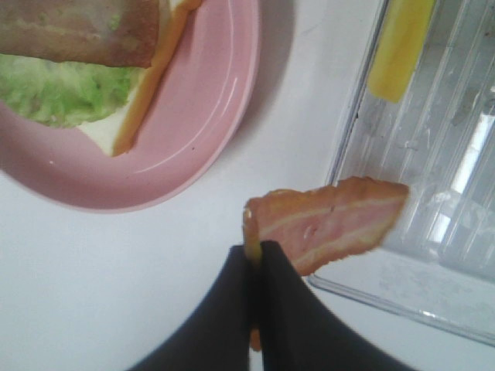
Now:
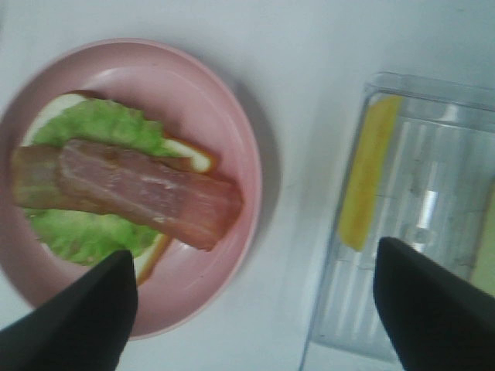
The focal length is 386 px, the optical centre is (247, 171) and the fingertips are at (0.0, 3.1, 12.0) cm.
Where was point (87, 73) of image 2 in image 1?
out of view
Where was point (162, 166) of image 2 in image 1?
out of view
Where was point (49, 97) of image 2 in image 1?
out of view
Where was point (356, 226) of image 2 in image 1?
[394, 61]
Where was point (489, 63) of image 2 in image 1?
out of view
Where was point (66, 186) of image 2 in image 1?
[13, 24]
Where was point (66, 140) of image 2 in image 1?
out of view
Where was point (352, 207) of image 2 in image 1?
[392, 32]
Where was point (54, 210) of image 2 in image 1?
[4, 56]
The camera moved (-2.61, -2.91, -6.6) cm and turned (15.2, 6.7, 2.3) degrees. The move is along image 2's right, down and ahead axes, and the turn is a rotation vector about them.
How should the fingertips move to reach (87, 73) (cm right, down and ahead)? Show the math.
In image 1: out of view, so can't triangulate
Depth by eye ≈ 28.8 cm
Right of the camera ≈ -11.8 cm
Down from the camera ≈ -7.2 cm
Offset = (right, down, depth) − fingertips = (-11.8, -7.2, 28.8) − (0.0, 3.1, 12.0) = (-11.8, -10.3, 16.8) cm
Between the fingers? no
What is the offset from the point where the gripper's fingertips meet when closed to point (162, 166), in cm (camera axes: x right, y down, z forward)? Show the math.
In image 1: out of view, so can't triangulate
Depth by eye ≈ 26.2 cm
Right of the camera = (x − centre x) × depth / focal length = (162 − 247) × 26.2 / 386 = -5.8 cm
Down from the camera = (y − centre y) × depth / focal length = (166 − 171) × 26.2 / 386 = -0.3 cm
Offset = (right, down, depth) − fingertips = (-5.8, -0.3, 26.2) − (0.0, 3.1, 12.0) = (-5.8, -3.4, 14.2) cm
Between the fingers? no
